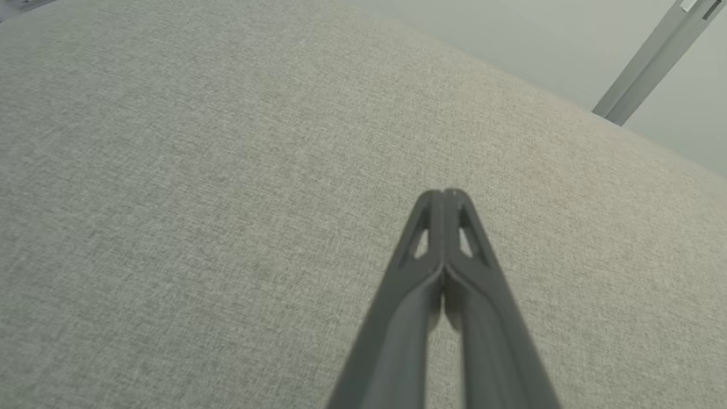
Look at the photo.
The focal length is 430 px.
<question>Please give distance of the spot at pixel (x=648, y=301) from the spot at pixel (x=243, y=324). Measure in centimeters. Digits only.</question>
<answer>22.5</answer>
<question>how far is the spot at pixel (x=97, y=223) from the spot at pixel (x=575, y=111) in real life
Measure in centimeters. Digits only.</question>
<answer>40.8</answer>
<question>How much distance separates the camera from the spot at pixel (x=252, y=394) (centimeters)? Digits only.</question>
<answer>16.1</answer>
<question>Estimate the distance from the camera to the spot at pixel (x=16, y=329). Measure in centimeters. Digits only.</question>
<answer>15.7</answer>
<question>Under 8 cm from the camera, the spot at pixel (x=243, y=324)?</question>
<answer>no</answer>
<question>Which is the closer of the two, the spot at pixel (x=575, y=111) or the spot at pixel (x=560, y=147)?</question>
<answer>spot at pixel (x=560, y=147)</answer>
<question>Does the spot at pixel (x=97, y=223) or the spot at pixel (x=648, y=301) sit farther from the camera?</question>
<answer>spot at pixel (x=648, y=301)</answer>
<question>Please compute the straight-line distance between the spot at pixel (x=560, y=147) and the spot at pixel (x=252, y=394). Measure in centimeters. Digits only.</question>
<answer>28.3</answer>
